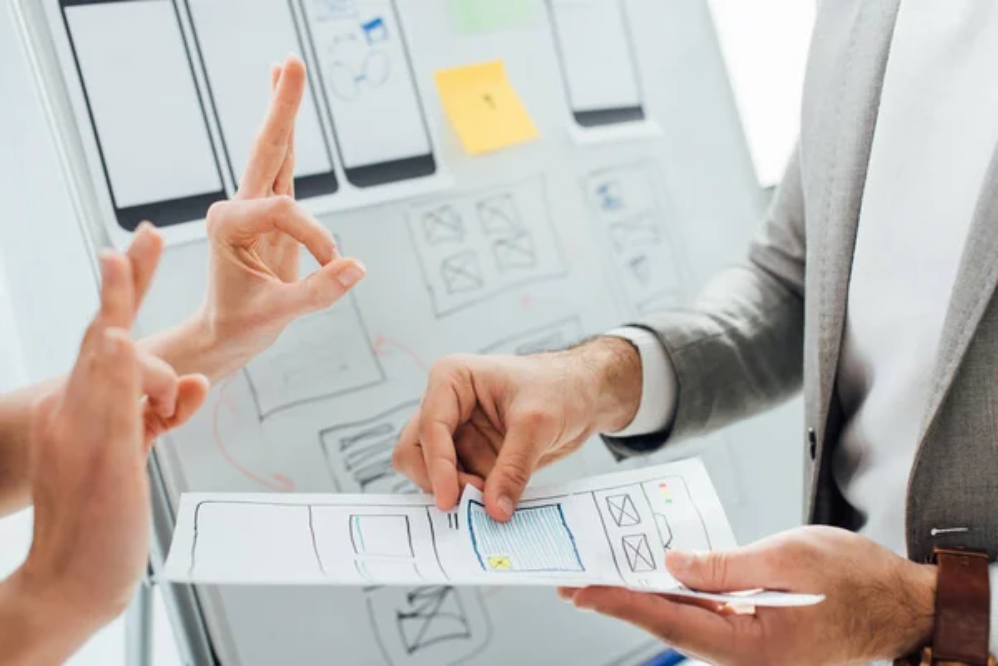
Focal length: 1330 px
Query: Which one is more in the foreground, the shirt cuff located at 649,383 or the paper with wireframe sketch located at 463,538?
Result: The paper with wireframe sketch.
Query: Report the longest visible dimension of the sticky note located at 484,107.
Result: Approx. 7.0 centimeters.
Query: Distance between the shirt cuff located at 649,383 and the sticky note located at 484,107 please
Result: Approx. 22.9 centimeters.
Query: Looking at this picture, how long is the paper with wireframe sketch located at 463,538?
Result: Approx. 32.0 centimeters.
